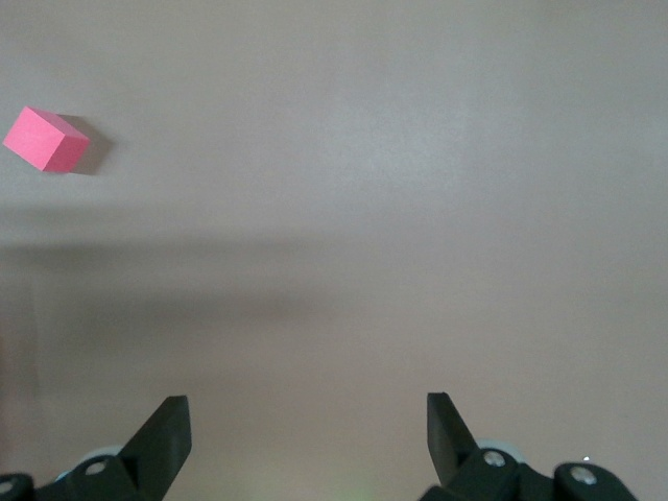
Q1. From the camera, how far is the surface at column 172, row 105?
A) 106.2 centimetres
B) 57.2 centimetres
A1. B

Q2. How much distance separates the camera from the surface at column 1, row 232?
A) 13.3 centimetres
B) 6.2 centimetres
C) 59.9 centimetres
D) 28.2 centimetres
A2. C

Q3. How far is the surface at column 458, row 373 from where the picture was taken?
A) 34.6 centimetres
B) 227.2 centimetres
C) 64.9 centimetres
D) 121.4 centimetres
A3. C

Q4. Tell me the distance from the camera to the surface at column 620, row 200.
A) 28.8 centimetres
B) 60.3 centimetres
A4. B

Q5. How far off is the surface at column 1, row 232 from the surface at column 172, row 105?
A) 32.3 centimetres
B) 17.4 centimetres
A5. A

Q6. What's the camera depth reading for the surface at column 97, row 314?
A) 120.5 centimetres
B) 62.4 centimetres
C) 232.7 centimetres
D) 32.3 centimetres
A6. B

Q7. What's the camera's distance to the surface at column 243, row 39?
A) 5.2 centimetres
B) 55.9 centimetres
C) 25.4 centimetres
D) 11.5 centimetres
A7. B

